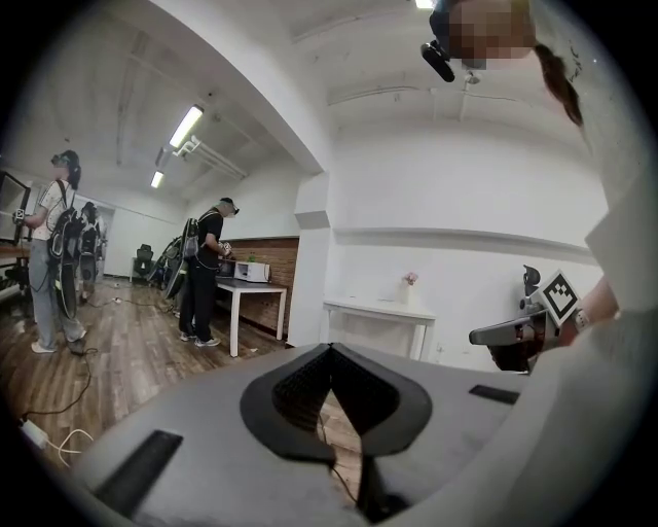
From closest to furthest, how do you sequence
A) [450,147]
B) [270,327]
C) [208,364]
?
[208,364]
[450,147]
[270,327]

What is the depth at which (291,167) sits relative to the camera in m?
2.304

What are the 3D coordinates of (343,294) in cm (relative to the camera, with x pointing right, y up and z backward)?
(14.9, -33.2, -175.2)

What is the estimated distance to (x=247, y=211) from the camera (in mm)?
2614

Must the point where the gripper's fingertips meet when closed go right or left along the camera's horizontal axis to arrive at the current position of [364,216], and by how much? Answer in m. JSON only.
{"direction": "right", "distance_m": 0.357}

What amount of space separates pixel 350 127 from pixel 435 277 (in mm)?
2402

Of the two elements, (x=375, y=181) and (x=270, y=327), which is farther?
(x=270, y=327)

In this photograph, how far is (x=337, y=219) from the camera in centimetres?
175.2

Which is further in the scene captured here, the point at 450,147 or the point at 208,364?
the point at 450,147

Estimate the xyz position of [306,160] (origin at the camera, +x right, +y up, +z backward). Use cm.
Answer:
(-26.8, 118.7, -152.9)

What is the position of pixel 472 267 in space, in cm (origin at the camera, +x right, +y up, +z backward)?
(140.6, -1.1, -122.8)

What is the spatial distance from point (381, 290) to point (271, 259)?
66.70 inches

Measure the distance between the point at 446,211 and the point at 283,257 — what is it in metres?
2.134

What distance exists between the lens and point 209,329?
4.791ft

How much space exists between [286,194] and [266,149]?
1.288m

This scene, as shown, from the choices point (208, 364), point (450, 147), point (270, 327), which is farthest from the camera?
point (270, 327)

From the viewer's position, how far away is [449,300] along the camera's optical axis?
129.0cm

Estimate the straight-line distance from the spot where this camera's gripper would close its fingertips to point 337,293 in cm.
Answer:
169.8

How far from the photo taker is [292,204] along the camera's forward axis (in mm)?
2145

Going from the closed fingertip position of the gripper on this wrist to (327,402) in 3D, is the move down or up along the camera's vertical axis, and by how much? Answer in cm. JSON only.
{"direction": "down", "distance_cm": 99.0}

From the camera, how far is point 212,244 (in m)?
1.401

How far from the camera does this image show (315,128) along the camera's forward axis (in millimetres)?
1407

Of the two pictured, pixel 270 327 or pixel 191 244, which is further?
pixel 270 327

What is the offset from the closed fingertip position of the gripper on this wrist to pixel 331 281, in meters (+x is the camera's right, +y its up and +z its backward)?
(0.000, -0.124, -1.646)

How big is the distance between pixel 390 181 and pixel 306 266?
1.354 meters

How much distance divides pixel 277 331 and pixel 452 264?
2324mm

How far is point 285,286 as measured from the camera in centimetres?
212.5
